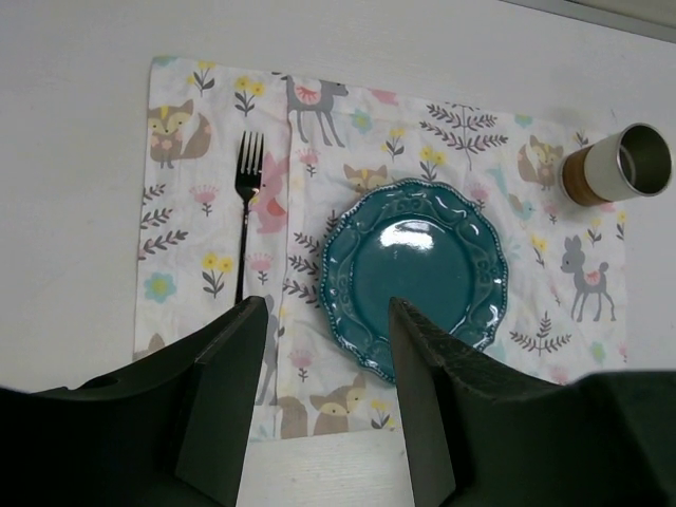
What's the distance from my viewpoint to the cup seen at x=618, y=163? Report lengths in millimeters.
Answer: 413mm
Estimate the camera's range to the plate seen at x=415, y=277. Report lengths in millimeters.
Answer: 426mm
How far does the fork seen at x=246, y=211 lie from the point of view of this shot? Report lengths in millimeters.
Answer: 388mm
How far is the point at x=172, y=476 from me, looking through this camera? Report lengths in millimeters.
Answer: 70mm
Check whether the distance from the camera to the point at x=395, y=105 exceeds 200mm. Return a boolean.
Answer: true
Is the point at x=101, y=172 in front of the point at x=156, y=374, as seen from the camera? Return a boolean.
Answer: false
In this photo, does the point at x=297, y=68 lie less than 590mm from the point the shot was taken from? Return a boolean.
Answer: true
